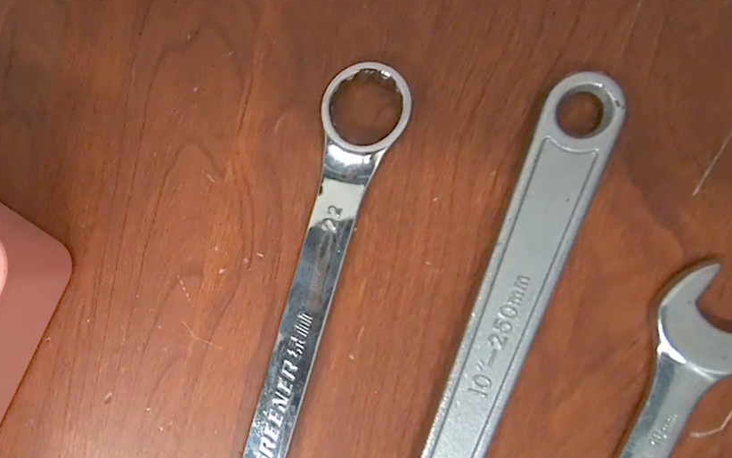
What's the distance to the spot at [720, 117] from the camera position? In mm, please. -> 263 mm
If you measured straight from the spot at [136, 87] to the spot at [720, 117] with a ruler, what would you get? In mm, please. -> 211 mm
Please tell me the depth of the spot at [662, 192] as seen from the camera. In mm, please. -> 261 mm
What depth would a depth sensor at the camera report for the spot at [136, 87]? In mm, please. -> 249 mm
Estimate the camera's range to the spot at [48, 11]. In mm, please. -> 247 mm
